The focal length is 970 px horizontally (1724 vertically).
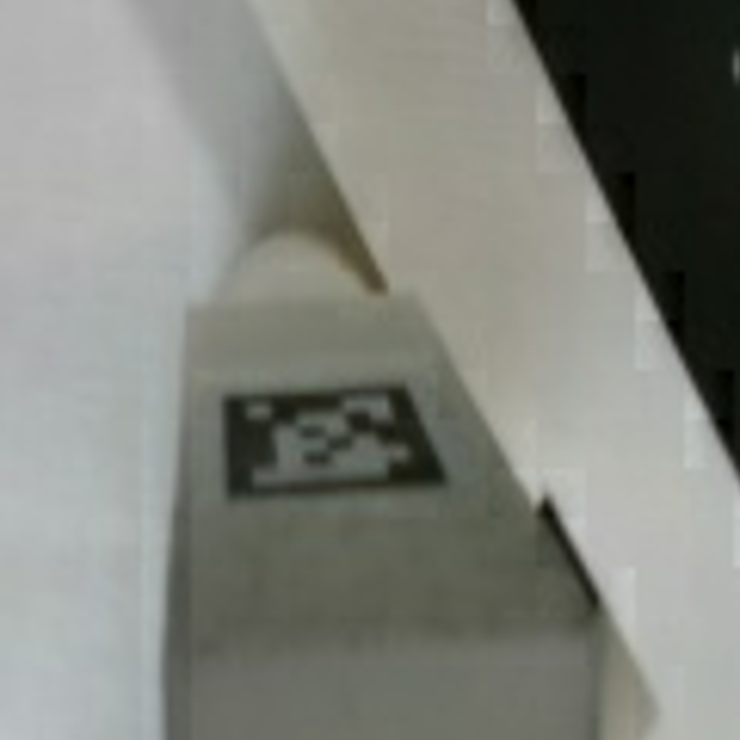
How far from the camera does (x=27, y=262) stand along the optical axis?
155mm

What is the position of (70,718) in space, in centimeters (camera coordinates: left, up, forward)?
(5.1, -3.3, 16.3)

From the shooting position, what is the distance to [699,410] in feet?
0.455

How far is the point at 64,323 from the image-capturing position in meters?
0.157

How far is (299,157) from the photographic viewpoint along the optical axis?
0.156 meters

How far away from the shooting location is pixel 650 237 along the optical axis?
0.163 metres

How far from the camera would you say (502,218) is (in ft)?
0.440

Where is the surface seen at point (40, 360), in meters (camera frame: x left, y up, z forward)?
(0.054, 0.001, 0.157)

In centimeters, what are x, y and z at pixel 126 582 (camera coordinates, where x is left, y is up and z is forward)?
(4.1, -2.0, 16.1)

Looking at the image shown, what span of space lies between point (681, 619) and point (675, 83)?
0.050m

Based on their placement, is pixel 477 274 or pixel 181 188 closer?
pixel 477 274

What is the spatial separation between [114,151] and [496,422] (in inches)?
2.59

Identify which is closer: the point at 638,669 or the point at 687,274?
the point at 638,669

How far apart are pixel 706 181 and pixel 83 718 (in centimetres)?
11.5

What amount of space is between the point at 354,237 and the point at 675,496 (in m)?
0.053

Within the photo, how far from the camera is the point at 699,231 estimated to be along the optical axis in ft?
0.535

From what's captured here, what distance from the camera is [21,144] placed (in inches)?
6.05

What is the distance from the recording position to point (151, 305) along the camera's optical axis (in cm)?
15.7

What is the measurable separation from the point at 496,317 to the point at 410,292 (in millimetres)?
12

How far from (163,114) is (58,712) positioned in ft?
0.197

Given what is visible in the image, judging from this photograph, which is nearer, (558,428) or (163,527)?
(558,428)
